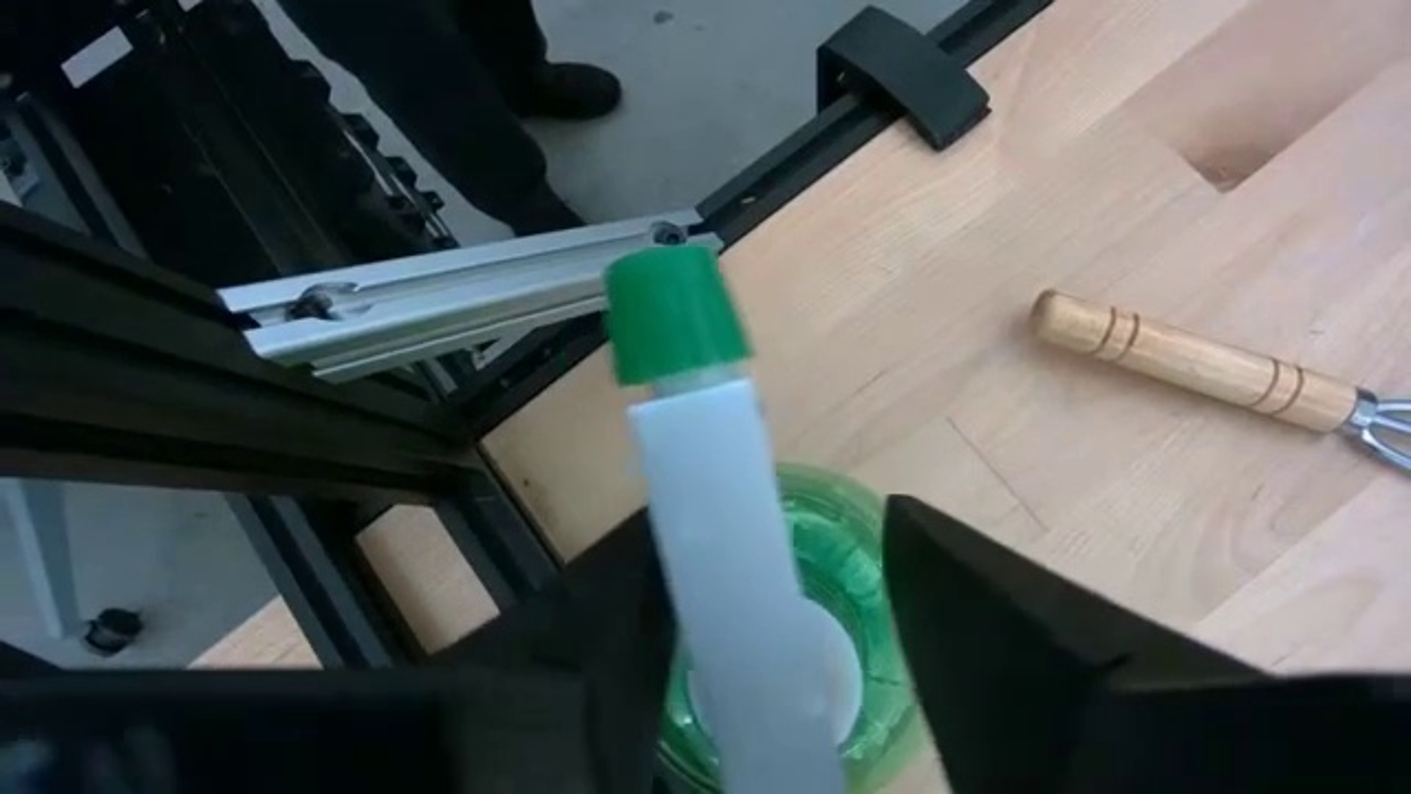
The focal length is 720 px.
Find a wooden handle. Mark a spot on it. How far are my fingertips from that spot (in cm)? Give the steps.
Where the fingertips would meet: at (778, 524), depth ≈ 10.9 cm
Wooden handle: at (1246, 378), depth ≈ 21.3 cm
Forward = object depth - fingertip depth = 21.3 - 10.9 = 10.4 cm
Right of the fingertips ≈ 15.2 cm
Down from the fingertips ≈ -2.6 cm
Straight-line distance = √(forward² + right² + down²) = √(10.4² + 15.2² + (-2.6)²) = 18.6 cm
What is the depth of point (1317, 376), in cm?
21.2
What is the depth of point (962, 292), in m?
0.243
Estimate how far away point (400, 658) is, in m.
0.228
